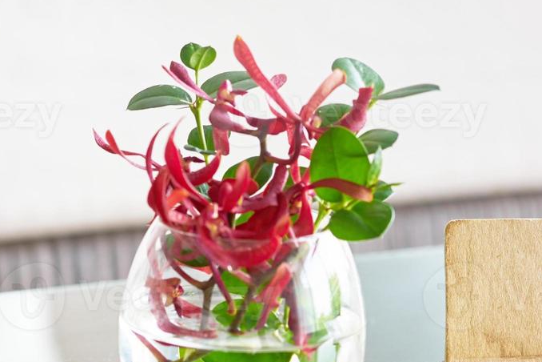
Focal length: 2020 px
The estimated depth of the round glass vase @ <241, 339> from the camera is 30.5in.
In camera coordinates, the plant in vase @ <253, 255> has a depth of 29.8in.
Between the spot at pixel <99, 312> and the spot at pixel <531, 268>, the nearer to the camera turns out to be the spot at pixel <531, 268>.
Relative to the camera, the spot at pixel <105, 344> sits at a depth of 37.8in.
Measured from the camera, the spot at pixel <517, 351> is 34.1in away.
